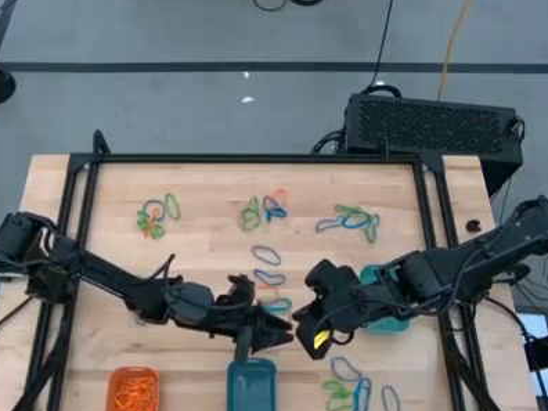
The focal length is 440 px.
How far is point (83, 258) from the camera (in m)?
0.690
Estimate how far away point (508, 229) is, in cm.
62.3
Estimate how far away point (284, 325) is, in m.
0.809
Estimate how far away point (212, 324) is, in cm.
76.3
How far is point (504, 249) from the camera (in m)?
0.614
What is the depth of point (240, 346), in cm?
69.8
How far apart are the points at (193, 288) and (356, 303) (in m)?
0.258
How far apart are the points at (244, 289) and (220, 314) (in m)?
0.064
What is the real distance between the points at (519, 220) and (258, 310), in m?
0.443
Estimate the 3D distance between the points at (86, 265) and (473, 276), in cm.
72.3
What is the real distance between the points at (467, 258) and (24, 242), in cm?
65.4
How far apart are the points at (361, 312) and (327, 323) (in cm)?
12.6
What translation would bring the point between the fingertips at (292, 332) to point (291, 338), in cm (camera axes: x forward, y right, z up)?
-2.3, -0.5, -0.4
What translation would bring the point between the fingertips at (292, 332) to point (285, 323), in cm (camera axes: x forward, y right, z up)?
1.6, -1.1, 1.4
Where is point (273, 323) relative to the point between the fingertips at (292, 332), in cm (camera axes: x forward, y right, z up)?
2.1, -3.4, 1.3
